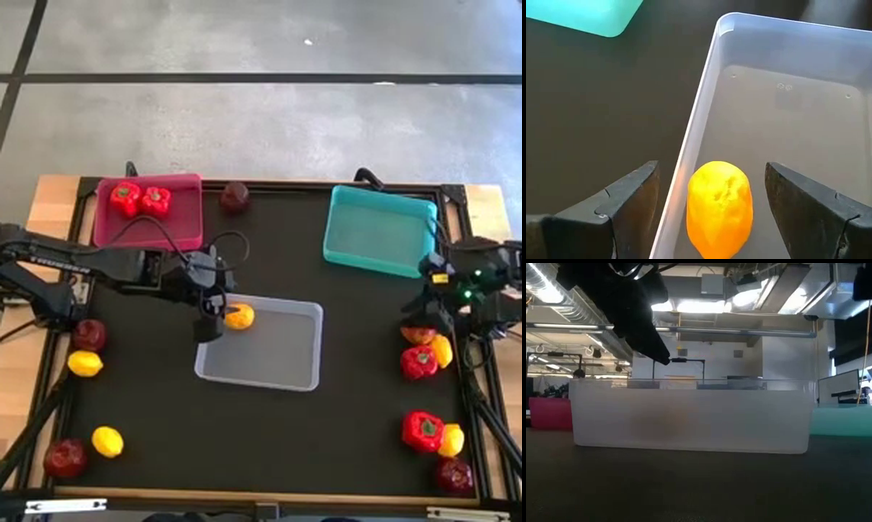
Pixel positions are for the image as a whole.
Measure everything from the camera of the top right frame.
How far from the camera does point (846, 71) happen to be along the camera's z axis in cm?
26.5

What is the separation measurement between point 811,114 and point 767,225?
0.13 m

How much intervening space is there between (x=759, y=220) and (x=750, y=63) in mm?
179

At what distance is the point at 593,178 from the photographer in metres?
0.23

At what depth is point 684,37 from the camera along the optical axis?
313 mm

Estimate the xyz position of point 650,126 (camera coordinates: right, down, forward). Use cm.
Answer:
(-5.4, -0.4, 25.8)

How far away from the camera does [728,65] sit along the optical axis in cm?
29.0

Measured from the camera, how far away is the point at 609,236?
5.6 centimetres

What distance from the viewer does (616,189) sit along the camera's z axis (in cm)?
7.4

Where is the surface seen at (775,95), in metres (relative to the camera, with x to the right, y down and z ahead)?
(0.087, -0.039, 0.272)

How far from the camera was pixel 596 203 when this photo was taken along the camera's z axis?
6.5cm

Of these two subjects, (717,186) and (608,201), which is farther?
(717,186)

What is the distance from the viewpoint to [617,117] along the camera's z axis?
0.26 metres

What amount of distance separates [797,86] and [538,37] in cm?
35.1

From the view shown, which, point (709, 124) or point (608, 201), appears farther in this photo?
point (709, 124)

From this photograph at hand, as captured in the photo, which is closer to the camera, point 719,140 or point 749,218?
point 749,218

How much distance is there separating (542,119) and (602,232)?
0.871 ft
